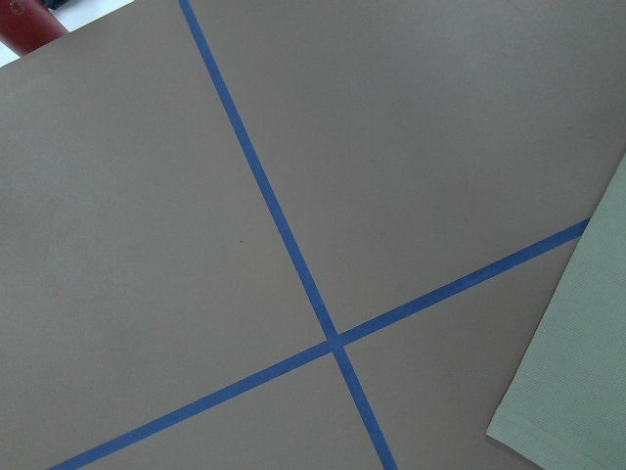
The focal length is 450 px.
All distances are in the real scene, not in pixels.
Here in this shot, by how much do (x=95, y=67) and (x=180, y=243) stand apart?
21.1cm

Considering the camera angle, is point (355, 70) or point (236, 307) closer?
point (236, 307)

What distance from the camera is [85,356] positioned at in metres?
0.395

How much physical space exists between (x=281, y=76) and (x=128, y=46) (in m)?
0.164

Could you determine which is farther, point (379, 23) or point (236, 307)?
point (379, 23)

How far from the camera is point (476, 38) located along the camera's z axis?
414mm

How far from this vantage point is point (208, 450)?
0.366 metres

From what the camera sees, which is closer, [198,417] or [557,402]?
[557,402]

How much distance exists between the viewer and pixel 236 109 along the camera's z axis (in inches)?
16.88

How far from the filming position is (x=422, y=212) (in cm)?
38.6

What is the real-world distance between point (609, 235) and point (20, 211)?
0.523 metres

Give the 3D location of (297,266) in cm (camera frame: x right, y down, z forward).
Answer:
(-1.3, 2.5, 38.9)

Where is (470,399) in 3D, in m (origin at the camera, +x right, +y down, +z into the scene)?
(0.121, 0.124, 0.351)

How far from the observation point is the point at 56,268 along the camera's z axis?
0.417 meters

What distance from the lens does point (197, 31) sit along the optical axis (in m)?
0.452

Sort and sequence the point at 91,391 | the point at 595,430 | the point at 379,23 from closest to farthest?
the point at 595,430
the point at 91,391
the point at 379,23

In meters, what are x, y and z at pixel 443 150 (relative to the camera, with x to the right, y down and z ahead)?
(0.113, -0.076, 0.395)

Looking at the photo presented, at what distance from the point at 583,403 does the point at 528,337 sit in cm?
6.0

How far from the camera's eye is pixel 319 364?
37.0cm

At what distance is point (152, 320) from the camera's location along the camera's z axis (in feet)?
1.295

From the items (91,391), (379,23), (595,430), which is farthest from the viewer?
(379,23)

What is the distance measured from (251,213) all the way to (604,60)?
0.337m

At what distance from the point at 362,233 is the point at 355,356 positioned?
0.335 feet
